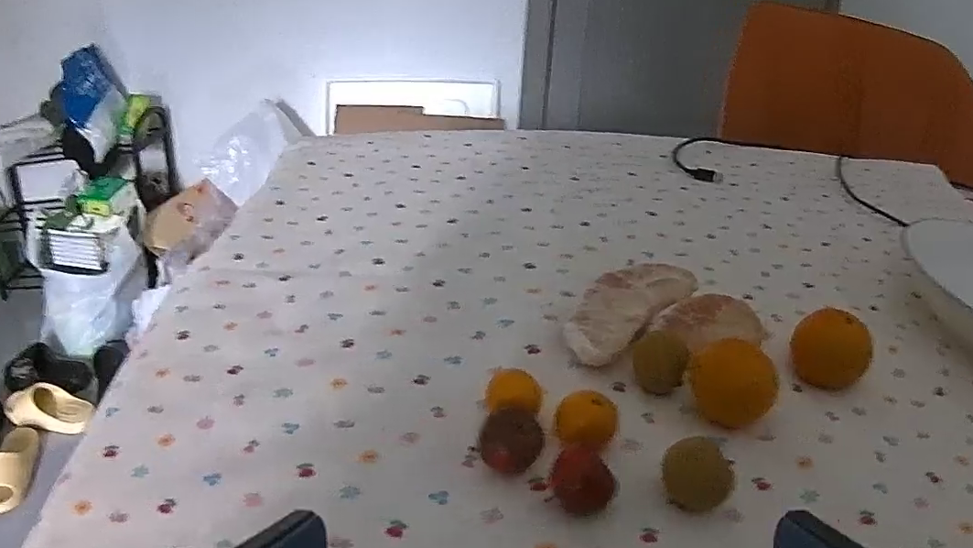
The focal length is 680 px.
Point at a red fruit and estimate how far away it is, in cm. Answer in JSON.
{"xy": [584, 485], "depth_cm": 23.7}
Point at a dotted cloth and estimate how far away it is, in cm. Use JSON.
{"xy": [319, 365], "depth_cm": 30.5}
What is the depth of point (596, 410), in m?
0.264
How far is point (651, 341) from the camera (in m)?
0.307
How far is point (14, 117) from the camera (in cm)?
149.2
